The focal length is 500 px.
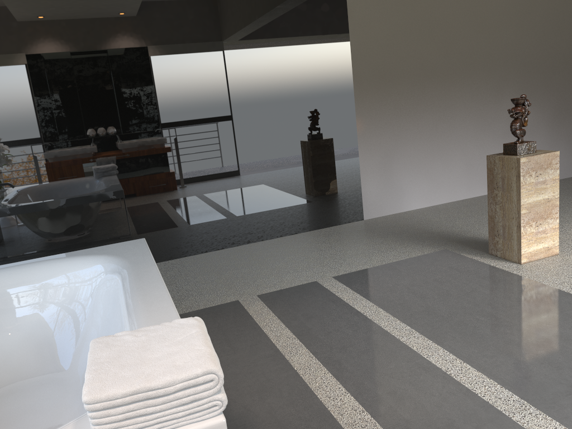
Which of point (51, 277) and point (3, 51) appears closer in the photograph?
point (51, 277)

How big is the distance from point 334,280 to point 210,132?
168 cm

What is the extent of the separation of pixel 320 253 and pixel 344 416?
2.08 m

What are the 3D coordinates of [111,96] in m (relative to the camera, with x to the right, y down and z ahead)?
(-1.34, -0.87, 3.82)

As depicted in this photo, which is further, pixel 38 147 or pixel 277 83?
pixel 277 83

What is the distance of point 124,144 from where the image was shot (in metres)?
3.91

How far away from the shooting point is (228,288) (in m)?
3.38

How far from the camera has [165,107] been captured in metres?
3.97

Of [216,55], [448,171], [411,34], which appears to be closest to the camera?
[216,55]

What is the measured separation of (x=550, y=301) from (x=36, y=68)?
370 cm

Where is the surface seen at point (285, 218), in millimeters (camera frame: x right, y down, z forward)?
(-8, 78, 4503)

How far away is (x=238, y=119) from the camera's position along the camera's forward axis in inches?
166

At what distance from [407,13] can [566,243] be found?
8.19 feet

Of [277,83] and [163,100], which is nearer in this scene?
[163,100]

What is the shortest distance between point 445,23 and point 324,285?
3042mm

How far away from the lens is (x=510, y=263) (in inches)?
128

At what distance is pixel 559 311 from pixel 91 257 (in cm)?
245

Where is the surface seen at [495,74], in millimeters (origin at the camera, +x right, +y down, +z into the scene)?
(2155, -1392, 5089)

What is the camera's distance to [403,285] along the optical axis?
3.10m

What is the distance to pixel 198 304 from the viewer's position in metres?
3.16

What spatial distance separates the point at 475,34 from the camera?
4.92 meters

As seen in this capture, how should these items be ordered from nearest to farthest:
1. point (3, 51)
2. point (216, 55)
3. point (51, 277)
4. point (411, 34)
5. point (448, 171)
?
point (51, 277) < point (3, 51) < point (216, 55) < point (411, 34) < point (448, 171)

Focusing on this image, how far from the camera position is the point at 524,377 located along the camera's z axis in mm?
2005
